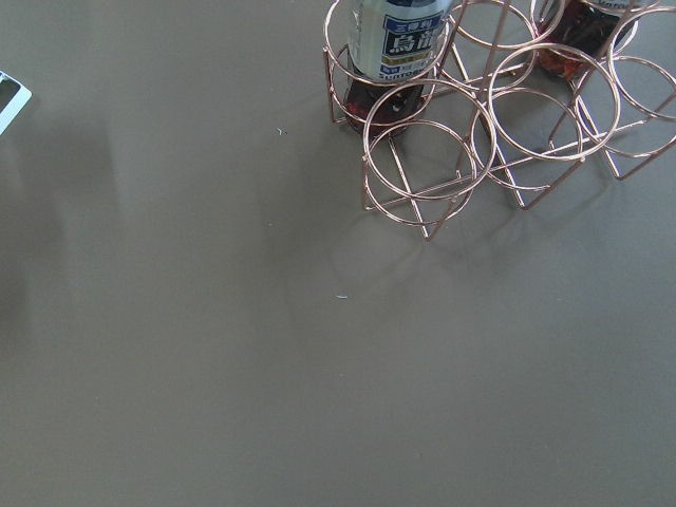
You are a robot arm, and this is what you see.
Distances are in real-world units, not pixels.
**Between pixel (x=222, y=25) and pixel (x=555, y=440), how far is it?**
47.6 centimeters

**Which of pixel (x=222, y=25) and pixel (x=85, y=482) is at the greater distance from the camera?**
Pixel (x=222, y=25)

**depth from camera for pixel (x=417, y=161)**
44.2 centimeters

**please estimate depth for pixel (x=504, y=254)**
42.2 centimeters

